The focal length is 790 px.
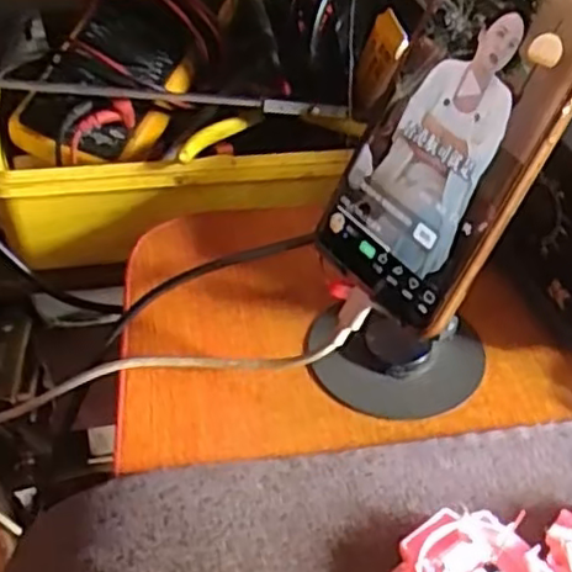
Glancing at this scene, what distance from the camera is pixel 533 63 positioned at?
267 mm

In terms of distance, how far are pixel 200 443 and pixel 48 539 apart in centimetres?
6.8

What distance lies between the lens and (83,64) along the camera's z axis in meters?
0.515

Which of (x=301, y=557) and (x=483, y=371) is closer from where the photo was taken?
(x=301, y=557)

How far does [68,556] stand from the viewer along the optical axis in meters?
0.297

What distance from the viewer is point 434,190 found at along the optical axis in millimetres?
296

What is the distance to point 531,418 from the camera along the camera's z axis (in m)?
0.340

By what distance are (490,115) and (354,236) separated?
0.252ft

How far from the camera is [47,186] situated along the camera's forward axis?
1.499 ft

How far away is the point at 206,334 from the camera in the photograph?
1.251 feet

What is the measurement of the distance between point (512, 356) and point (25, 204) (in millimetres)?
285

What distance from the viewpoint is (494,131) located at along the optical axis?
0.910 feet

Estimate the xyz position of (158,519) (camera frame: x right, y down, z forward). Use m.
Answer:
(-0.047, 0.086, 0.297)

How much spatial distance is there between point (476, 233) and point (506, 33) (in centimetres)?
7.3

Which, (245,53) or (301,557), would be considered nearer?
(301,557)

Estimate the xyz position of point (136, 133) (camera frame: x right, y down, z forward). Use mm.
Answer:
(-94, -97, 504)

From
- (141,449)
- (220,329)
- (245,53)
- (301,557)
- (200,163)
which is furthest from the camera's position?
(245,53)

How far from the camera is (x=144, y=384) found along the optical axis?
359mm

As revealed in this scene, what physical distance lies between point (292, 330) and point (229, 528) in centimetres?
11.4

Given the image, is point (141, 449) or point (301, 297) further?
point (301, 297)

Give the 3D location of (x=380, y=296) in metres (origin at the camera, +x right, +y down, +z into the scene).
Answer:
(0.038, 0.004, 0.314)

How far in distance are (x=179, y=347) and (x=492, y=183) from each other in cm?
17.0

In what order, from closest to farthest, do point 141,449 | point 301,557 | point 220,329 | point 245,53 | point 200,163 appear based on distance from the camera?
point 301,557, point 141,449, point 220,329, point 200,163, point 245,53
